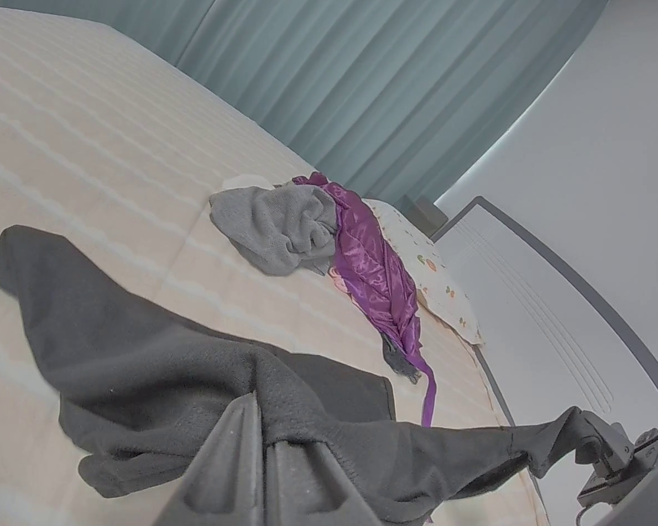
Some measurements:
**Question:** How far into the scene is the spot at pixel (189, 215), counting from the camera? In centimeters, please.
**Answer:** About 35.5 cm from the camera.

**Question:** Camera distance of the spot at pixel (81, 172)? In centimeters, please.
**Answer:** Depth: 24.5 cm.

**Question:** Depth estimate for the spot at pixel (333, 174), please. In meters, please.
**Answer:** Its depth is about 1.646 m.

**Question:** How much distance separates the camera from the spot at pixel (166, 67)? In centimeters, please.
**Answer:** Estimated at 87.6 cm.

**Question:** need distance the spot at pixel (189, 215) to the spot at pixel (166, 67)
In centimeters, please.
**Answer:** Around 99.2 cm, point to point.

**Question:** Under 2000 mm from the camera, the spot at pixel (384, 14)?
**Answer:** Yes.

